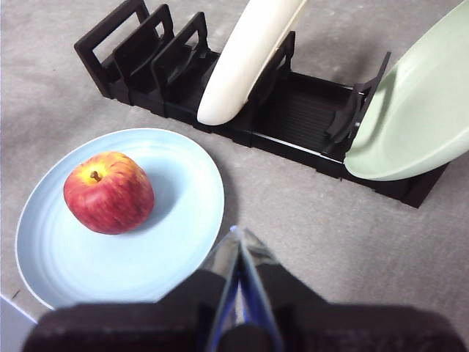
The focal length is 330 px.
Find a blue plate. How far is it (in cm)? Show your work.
Location: (70, 264)
Opposite edges: (18, 224), (223, 209)
Span in the image = sqrt((223 - 18)**2 + (224 - 209)**2) = 206 px
Physical span ~ 19.9 cm
Depth = focal length * physical span / span in the image = 330 * 19.9 / 206 = 31.9 cm
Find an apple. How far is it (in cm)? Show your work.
Location: (108, 191)
Opposite edges: (87, 160), (131, 229)
Span in the image = sqrt((131 - 87)**2 + (229 - 160)**2) = 82 px
Physical span ~ 7.4 cm
Depth = focal length * physical span / span in the image = 330 * 7.4 / 82 = 29.8 cm
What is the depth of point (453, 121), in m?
0.25
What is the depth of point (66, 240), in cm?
32.5
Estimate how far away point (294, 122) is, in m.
0.38
